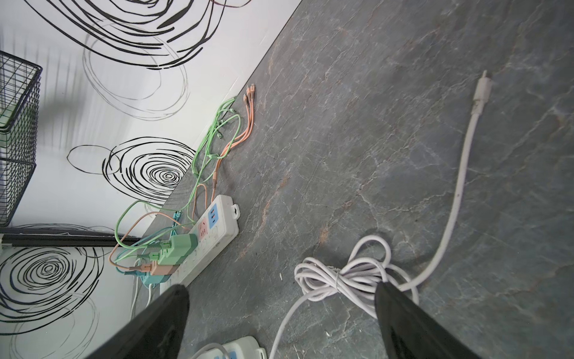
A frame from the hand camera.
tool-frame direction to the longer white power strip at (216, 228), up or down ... down
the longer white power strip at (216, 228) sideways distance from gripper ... left 11.7 cm
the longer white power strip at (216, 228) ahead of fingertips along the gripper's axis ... 21.8 cm
